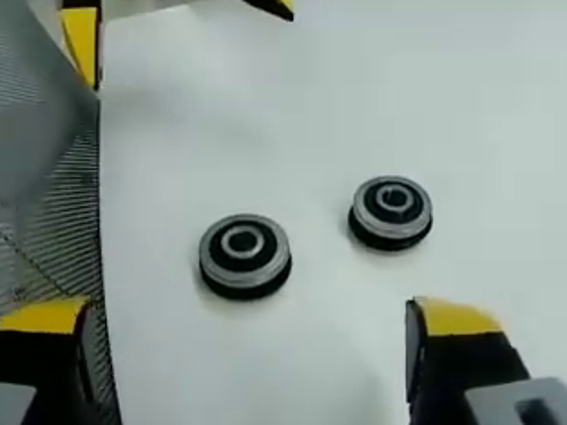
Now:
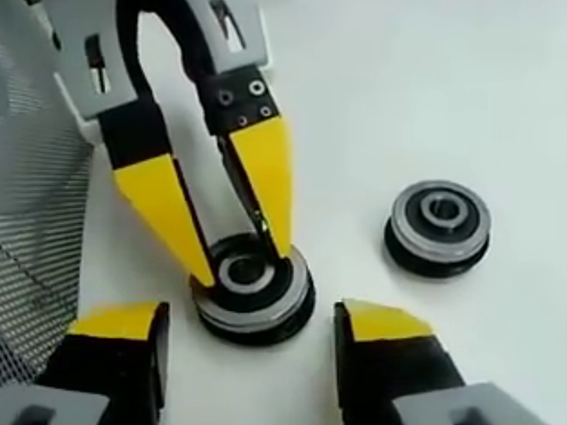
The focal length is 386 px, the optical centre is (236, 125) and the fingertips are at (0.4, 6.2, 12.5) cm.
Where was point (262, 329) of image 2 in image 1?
[251, 286]
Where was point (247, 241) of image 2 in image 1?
[246, 219]
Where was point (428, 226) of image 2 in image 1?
[382, 211]
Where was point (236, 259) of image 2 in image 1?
[236, 232]
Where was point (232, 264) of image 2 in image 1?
[233, 236]
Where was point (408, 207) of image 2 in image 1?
[366, 196]
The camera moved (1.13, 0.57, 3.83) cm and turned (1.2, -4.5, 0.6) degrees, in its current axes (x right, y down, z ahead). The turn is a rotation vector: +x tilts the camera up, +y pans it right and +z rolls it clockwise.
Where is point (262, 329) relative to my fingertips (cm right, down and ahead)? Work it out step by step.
Match in image 1: (251, 286)
Lens distortion: too large to triangulate
Depth ≈ 11.4 cm
Right of the camera ≈ 0.8 cm
Down from the camera ≈ 6.7 cm
Offset = (right, down, depth) - fingertips = (0.8, 6.7, 11.4) - (0.4, 6.2, 12.5) = (0.4, 0.5, -1.1) cm
If I closed now, would that point be between the fingertips? yes
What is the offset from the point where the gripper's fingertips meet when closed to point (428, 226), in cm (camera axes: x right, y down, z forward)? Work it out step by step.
Match in image 1: (382, 211)
Lens distortion: too large to triangulate
Depth ≈ 13.1 cm
Right of the camera ≈ 7.3 cm
Down from the camera ≈ 3.9 cm
Offset = (right, down, depth) - fingertips = (7.3, 3.9, 13.1) - (0.4, 6.2, 12.5) = (6.9, -2.3, 0.6) cm
If I closed now, would that point be between the fingertips? no
